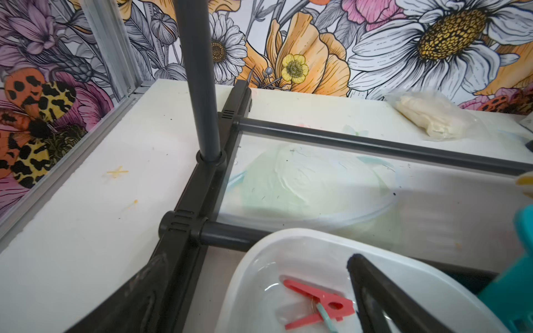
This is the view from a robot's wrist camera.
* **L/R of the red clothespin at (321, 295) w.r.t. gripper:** right
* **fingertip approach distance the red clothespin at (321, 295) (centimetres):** 2.6
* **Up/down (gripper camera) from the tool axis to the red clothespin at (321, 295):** down
